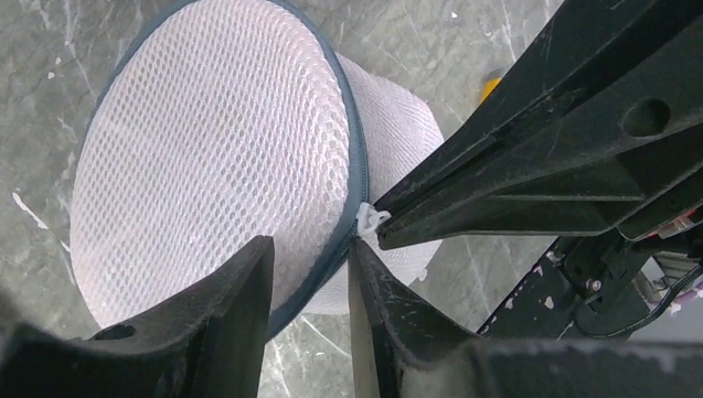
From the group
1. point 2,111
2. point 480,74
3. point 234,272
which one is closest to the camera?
point 234,272

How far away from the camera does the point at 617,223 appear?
0.526 feet

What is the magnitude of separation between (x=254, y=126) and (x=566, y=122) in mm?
103

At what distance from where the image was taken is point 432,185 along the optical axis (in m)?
0.142

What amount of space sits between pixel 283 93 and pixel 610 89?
0.334 feet

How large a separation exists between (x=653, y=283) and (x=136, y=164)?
473mm

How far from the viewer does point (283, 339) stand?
35.4cm

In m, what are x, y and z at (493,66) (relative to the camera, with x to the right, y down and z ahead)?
(0.122, -0.114, 0.414)

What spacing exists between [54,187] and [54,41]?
0.317ft

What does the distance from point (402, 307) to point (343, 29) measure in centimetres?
31.6

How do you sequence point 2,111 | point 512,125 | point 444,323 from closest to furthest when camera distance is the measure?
point 444,323, point 512,125, point 2,111

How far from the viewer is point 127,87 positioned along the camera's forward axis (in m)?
0.207

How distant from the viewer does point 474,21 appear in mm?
407

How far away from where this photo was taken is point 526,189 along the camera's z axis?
0.462 ft

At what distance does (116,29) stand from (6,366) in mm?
337

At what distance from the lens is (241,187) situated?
0.171m

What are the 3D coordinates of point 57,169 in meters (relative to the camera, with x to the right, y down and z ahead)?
(-0.193, -0.020, 0.302)

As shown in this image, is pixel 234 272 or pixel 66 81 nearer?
pixel 234 272

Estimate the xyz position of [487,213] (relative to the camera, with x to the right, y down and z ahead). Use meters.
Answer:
(0.043, 0.004, 0.154)

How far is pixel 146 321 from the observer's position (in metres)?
0.080

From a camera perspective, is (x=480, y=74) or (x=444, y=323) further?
(x=480, y=74)

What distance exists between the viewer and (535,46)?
12.7cm

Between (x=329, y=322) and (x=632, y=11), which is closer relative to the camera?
(x=632, y=11)
